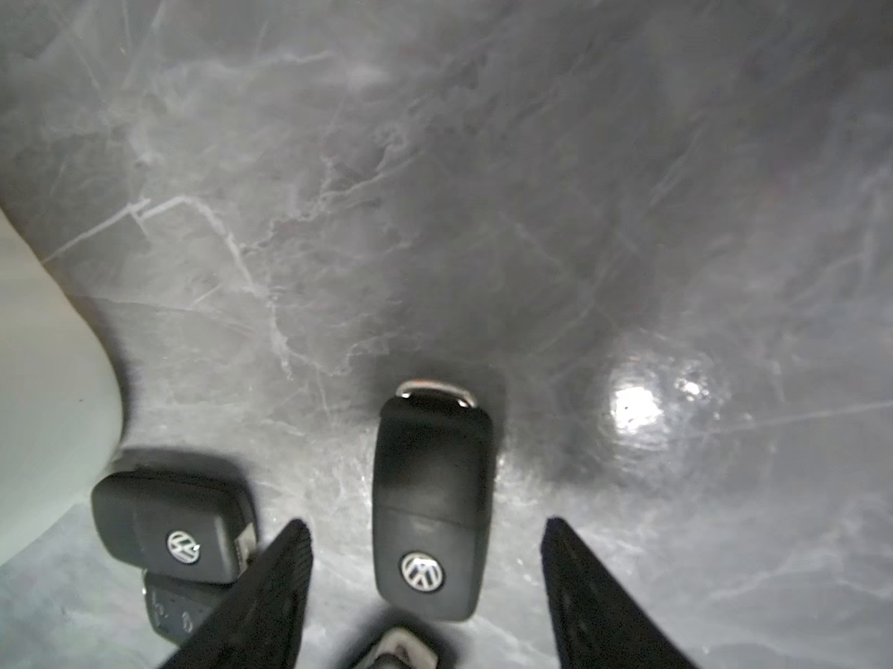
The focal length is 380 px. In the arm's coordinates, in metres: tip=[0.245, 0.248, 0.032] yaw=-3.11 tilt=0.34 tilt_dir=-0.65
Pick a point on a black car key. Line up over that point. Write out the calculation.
Black car key: at (177, 526)
Going straight down, the gripper lands at: (420, 517)
Error right in the image ~ -0.086 m
Error up in the image ~ -0.021 m
Image right, in the arm's axes = (cos(yaw), sin(yaw)) = (cos(-3.11), sin(-3.11)) = (-1.000, -0.032)
Image up, in the arm's axes = (-sin(yaw), cos(yaw)) = (0.032, -1.000)
Move = error right * image right + error up * image up = -0.086 * (-1.000, -0.032) + (-0.021) * (0.032, -1.000) = (0.085, 0.024) m
New position = tip + move = (0.245, 0.248) + (0.085, 0.024) = (0.330, 0.272) m
Distance to move = sqrt(0.085**2 + 0.024**2) = 0.088 m
Lined up before moving (within 0.02 m)? 0.088 >= 0.02, so no
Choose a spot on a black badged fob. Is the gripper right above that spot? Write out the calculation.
Black badged fob: at (433, 465)
Going straight down, the gripper lands at: (420, 517)
Error right in the image ~ 0.004 m
Error up in the image ~ 0.016 m
Image right, in the arm's axes = (cos(yaw), sin(yaw)) = (cos(-3.11), sin(-3.11)) = (-1.000, -0.032)
Image up, in the arm's axes = (-sin(yaw), cos(yaw)) = (0.032, -1.000)
Move = error right * image right + error up * image up = 0.004 * (-1.000, -0.032) + 0.016 * (0.032, -1.000) = (-0.003, -0.016) m
New position = tip + move = (0.245, 0.248) + (-0.003, -0.016) = (0.242, 0.232) m
Distance to move = sqrt((-0.003)**2 + (-0.016)**2) = 0.016 m
Lined up (within 0.02 m)? 0.016 < 0.02, so yes
